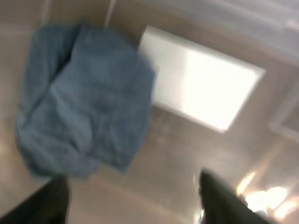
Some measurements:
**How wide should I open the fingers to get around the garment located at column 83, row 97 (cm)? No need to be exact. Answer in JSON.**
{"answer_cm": 14}

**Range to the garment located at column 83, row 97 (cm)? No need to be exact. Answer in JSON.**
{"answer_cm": 20}

